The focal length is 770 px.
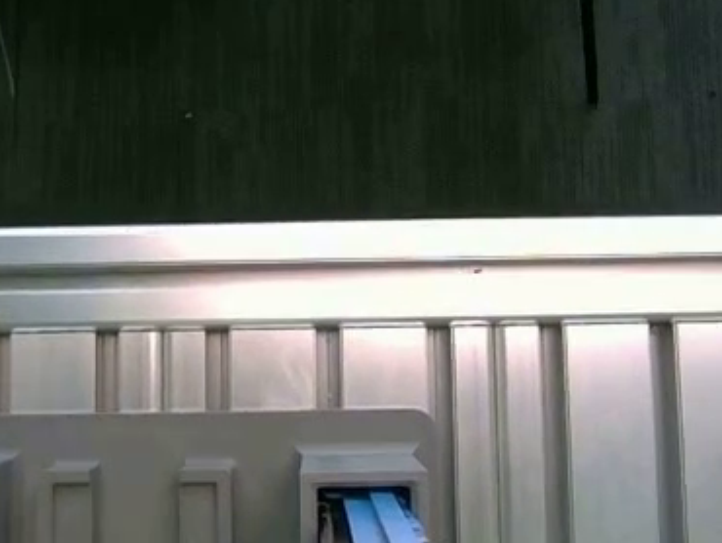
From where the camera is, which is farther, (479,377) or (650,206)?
(650,206)

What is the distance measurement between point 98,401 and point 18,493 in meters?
0.039

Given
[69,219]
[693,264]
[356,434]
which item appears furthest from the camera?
[69,219]

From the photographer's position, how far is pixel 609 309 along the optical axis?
0.926 ft

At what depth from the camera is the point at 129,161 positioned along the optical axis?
1.042 m

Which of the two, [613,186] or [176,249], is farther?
[613,186]

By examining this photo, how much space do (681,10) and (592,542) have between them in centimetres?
101.5

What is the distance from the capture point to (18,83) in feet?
3.416

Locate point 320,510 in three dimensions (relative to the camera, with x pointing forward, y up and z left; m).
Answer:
(0.231, -0.072, 0.012)

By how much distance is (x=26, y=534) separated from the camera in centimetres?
24.9

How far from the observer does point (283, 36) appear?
3.482 feet

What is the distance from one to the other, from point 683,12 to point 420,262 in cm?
99.9

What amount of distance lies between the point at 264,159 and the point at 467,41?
32.3cm

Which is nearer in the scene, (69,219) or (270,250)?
(270,250)

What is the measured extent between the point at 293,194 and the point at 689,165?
54.8 cm

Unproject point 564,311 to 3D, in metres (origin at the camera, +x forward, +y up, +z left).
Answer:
(0.281, -0.014, -0.072)

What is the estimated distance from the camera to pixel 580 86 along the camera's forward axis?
1.086 m

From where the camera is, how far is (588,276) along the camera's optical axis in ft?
0.926

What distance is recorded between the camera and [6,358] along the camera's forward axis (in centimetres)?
26.3

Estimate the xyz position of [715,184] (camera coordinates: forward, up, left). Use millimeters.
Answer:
(1095, 120, -488)

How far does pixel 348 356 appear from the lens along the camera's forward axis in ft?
0.894

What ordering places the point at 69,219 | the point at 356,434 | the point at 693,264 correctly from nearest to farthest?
the point at 356,434 < the point at 693,264 < the point at 69,219

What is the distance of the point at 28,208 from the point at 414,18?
59.3 cm
